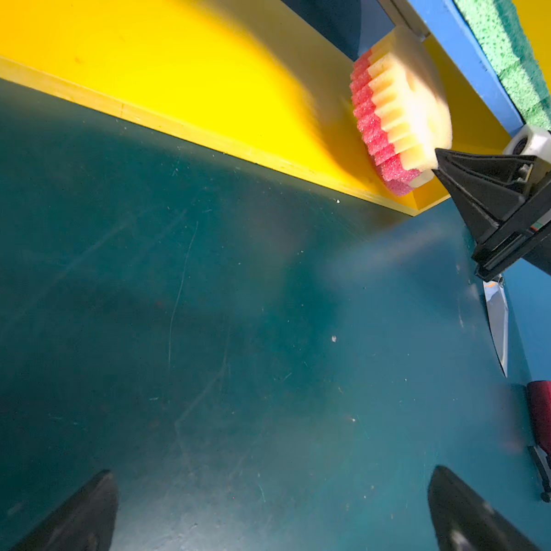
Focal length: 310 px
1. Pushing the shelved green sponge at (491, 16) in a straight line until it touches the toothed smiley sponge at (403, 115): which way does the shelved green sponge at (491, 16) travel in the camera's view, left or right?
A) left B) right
A)
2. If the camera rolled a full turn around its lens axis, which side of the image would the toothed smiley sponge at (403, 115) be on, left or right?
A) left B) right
B)
